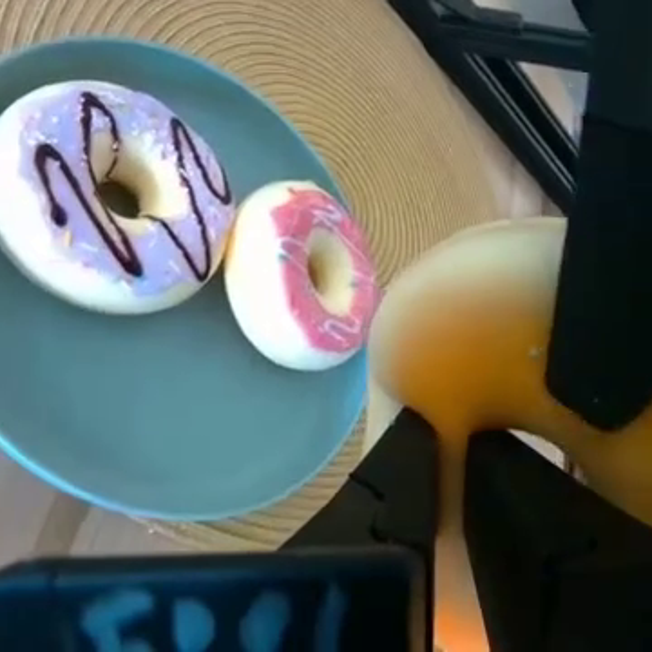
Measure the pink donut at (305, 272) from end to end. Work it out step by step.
Actual size: about 7.7 cm
Opposite edges: (275, 184), (321, 368)
Apparent size = sqrt((321 - 275)^2 + (368 - 184)^2) = 190 px
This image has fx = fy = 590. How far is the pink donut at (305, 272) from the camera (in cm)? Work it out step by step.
Distance from the camera = focal length * actual size / apparent size = 590 * 7.7 / 190 = 23.9 cm
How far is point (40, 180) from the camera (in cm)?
17.4
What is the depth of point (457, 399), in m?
0.092
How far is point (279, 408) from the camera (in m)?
0.253
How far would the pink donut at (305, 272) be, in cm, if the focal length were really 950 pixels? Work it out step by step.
Distance from the camera = focal length * actual size / apparent size = 950 * 7.7 / 190 = 38.5 cm
